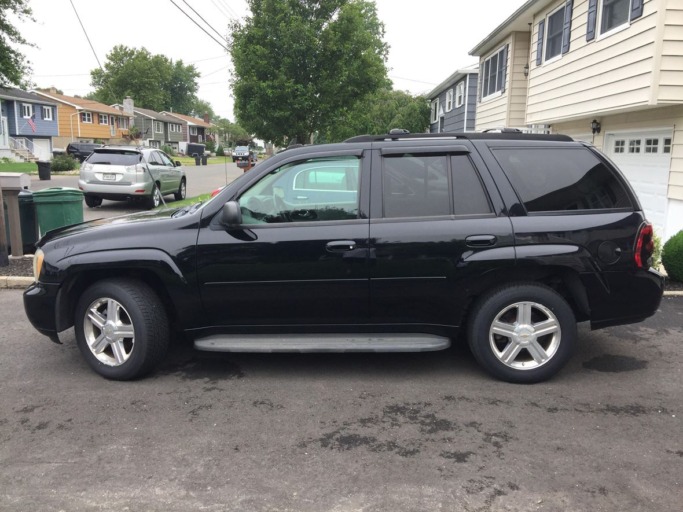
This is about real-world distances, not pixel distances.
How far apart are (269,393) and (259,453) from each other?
89 cm

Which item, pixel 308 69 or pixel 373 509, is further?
pixel 308 69

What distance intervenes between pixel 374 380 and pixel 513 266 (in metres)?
1.39

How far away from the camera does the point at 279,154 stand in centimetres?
452

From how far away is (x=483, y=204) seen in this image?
14.4 feet

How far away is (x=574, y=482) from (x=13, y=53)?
92.3 ft

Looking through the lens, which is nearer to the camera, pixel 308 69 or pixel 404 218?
pixel 404 218

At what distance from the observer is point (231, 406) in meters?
4.08

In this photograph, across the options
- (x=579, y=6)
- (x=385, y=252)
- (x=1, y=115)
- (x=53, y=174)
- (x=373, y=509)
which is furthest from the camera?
(x=1, y=115)

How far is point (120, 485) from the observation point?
3.09 meters

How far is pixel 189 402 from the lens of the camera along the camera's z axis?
4145 millimetres

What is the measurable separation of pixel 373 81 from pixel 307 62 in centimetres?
284

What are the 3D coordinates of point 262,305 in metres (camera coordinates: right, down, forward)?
(-0.60, 0.38, 4.40)

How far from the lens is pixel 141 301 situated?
439 centimetres

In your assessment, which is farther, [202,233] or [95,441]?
[202,233]

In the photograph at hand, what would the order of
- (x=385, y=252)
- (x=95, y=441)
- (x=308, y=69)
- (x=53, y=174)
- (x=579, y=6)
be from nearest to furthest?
(x=95, y=441) < (x=385, y=252) < (x=579, y=6) < (x=308, y=69) < (x=53, y=174)

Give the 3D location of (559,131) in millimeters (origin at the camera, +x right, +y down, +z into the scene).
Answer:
(5954, -3416, 15711)

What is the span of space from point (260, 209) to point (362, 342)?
4.26 feet

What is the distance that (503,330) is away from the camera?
435 cm

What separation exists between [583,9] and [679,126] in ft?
13.5

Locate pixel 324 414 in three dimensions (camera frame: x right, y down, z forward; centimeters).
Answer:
(-12, 109, 395)

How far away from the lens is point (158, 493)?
3.01 m

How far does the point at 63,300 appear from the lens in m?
4.55
